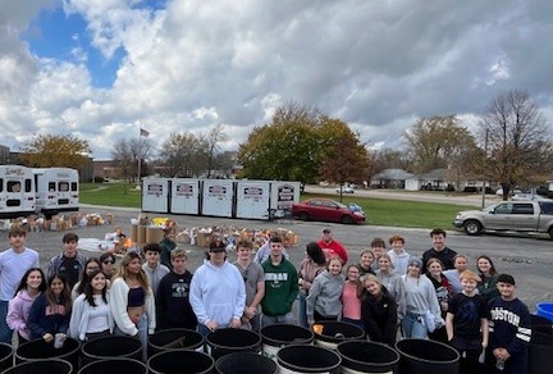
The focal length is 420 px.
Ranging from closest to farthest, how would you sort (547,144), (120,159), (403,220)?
(403,220)
(547,144)
(120,159)

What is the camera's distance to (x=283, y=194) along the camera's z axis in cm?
2490

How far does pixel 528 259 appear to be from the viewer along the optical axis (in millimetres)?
14443

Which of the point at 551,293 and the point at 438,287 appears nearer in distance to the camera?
the point at 438,287

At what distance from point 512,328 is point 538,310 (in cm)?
202

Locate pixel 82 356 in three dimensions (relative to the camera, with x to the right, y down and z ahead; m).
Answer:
(-1.85, 1.61, 4.01)

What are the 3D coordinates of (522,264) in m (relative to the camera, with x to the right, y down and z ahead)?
(7.67, 2.41, 13.46)

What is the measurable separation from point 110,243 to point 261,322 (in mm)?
9381

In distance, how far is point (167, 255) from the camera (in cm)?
656

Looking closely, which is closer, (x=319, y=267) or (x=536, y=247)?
(x=319, y=267)

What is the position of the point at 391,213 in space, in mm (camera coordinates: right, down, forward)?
(8422, 1926, 31544)

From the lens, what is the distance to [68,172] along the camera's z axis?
72.9 ft

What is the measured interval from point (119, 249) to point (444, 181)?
7544 cm

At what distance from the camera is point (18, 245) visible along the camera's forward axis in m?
5.29

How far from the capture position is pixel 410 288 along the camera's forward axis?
17.7 feet

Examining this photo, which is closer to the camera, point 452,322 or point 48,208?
point 452,322

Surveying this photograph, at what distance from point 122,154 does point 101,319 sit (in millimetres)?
79452

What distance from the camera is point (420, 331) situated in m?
5.32

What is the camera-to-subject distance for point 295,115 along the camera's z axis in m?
60.1

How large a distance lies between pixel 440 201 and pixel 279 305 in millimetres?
45338

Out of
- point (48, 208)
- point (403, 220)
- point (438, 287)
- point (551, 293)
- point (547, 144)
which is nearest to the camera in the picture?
point (438, 287)

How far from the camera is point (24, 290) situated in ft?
15.1

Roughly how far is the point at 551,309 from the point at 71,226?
18.5 m
